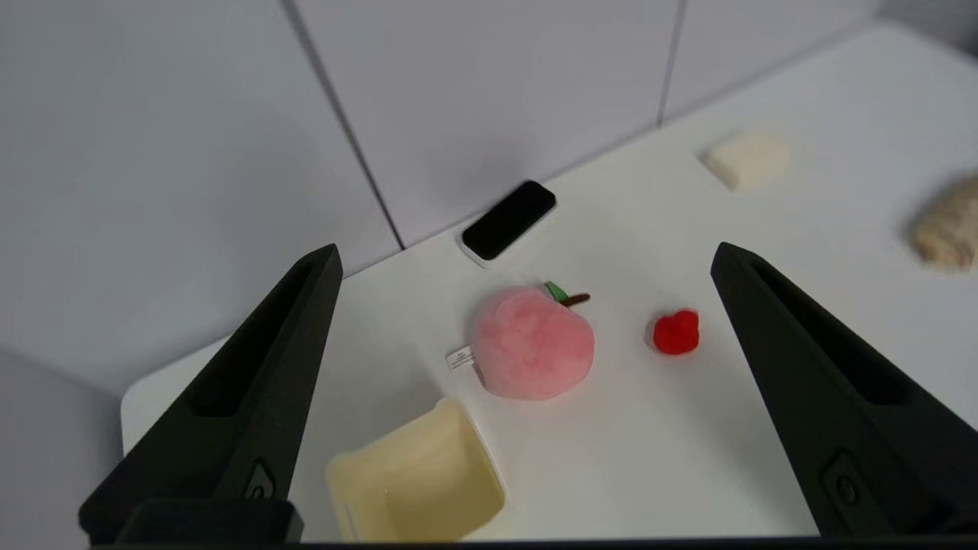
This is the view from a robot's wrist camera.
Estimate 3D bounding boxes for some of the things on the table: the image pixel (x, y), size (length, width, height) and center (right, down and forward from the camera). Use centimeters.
cream plastic container: [432, 478]; [12.0, 8.3, 11.7]; [-5.4, 18.7, 42.6] cm
pink plush peach: [527, 345]; [11.5, 9.9, 8.2]; [4.2, 8.1, 49.7] cm
red heart-shaped object: [676, 334]; [4.1, 3.8, 3.0]; [19.5, 6.2, 51.1] cm

